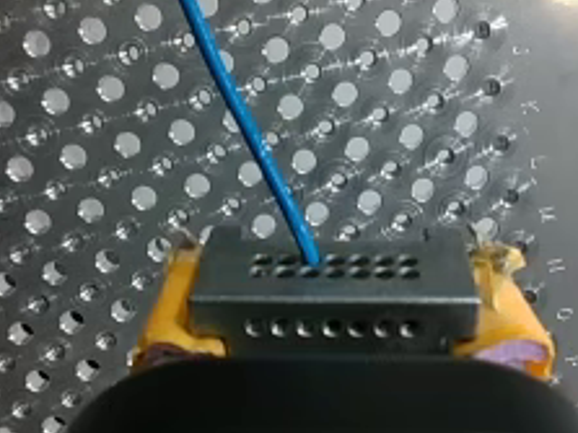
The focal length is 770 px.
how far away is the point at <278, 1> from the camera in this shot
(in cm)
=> 27.1 centimetres
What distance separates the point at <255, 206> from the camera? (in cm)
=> 28.8 centimetres
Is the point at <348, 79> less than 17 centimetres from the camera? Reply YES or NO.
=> NO
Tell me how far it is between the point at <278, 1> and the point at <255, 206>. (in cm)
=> 7.3 centimetres
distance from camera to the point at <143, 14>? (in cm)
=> 27.4 centimetres
